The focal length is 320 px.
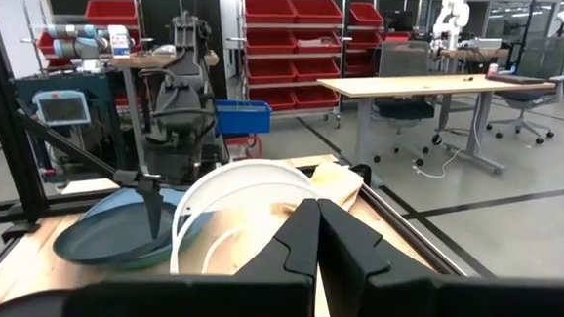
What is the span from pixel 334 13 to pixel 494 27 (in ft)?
9.909

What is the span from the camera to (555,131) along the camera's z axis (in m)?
3.802

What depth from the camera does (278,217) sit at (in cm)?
68.1

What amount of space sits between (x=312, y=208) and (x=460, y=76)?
3.459m

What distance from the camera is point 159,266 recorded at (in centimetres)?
53.5

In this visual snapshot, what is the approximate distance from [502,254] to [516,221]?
45.6 cm

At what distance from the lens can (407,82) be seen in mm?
2661

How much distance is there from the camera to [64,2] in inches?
150.62

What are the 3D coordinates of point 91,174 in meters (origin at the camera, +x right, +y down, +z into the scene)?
(-1.533, 0.125, 2.542)

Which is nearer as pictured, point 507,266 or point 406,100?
point 507,266

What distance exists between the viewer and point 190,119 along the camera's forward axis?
46.9 centimetres

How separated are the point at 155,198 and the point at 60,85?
224.1 cm

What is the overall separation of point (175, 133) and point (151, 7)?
4.304 metres

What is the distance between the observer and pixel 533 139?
3585 mm

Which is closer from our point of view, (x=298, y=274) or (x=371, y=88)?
(x=298, y=274)

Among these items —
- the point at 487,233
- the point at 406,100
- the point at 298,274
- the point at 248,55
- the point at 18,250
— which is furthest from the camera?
the point at 248,55

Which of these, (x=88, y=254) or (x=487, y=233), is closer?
(x=88, y=254)

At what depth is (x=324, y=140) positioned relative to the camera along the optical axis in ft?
11.703

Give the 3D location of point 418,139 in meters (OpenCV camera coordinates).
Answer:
(1.546, -0.211, 3.539)

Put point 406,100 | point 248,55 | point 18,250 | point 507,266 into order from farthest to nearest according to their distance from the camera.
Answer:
point 248,55, point 406,100, point 507,266, point 18,250

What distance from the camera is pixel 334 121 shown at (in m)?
4.327

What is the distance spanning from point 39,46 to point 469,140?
4610 mm

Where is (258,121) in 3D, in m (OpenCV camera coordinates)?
(-0.207, -0.323, 2.746)
